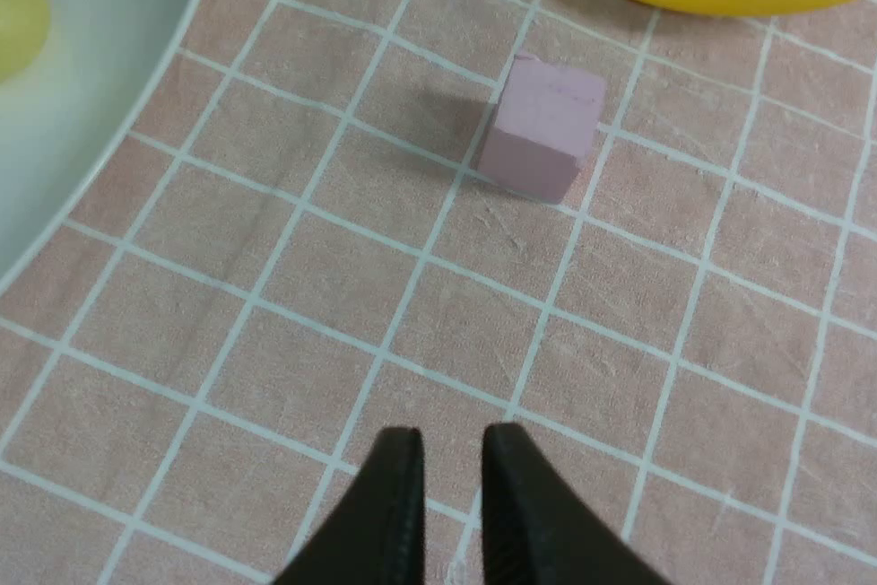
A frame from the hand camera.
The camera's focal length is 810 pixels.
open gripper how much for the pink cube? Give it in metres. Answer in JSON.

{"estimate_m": 0.04}

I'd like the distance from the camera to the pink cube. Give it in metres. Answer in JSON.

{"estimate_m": 0.28}

